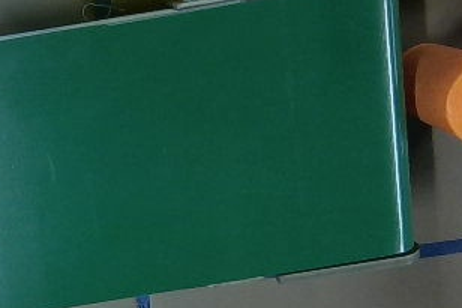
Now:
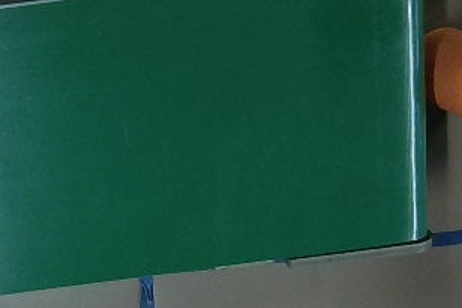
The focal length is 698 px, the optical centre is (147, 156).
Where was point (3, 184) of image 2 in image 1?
out of view
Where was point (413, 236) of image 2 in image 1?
[400, 249]
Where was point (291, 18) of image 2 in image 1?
[272, 42]
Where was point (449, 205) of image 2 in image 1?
[437, 216]
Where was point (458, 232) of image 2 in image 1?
[447, 242]
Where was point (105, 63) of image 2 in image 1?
[93, 91]
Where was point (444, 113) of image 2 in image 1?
[428, 128]
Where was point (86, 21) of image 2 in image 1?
[73, 51]
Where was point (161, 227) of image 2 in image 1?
[153, 248]
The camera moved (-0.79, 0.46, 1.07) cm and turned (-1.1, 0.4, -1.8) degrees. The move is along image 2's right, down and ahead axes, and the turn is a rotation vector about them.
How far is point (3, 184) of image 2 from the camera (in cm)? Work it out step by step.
Same point in image 1: out of view, so can't triangulate
Estimated depth: about 36.3 cm
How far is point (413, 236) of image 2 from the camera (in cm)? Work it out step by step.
Same point in image 1: (400, 249)
Lens distortion: small
Corrected for the turn = (400, 249) rotated by (1.1, -0.4, 1.8) degrees = (391, 243)
Parallax in x = 391 - 413 = -22 px
Pixels from centre = 391 - 147 = 244 px
Depth = (focal length * move right - pixels from centre * move ahead) / parallax = (698 * (-0.79) - 244 * 1.07) / (-22) = (-551.42 - 261.08) / (-22) = -812.5 / (-22) = 36.9 cm
